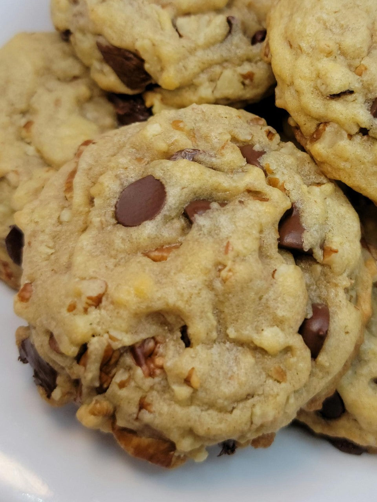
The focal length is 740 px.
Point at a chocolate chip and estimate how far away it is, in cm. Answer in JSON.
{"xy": [38, 367], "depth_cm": 15.3}
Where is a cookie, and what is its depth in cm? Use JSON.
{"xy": [191, 283], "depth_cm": 13.8}
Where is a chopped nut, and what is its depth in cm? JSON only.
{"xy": [147, 448], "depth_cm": 14.5}
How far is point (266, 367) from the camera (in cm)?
14.3
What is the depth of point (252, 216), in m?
0.145
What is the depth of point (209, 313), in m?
0.140
